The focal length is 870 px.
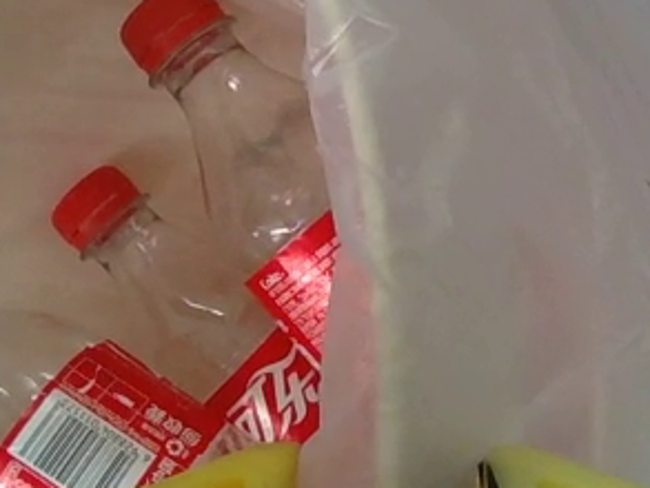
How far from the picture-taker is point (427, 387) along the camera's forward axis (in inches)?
3.55

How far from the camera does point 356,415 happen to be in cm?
8.9

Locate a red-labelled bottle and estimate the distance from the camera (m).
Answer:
[87, 444], 0.238 m

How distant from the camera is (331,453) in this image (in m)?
0.091

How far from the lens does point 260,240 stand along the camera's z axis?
27.5 centimetres

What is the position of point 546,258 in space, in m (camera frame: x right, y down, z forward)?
(0.028, 0.002, 0.108)

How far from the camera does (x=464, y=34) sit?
10.3cm

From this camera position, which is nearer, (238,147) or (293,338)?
(293,338)

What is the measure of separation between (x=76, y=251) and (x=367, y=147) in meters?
0.236

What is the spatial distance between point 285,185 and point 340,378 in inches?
7.05

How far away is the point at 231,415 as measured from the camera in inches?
10.10

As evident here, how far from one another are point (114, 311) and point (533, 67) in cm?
22.3

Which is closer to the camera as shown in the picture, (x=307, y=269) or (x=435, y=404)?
(x=435, y=404)

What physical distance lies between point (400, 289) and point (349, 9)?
31mm

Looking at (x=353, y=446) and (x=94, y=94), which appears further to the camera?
(x=94, y=94)

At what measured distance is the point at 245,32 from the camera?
0.258 m

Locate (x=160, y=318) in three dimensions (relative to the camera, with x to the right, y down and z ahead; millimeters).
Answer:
(-55, 25, 301)

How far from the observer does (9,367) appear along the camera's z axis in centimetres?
27.7
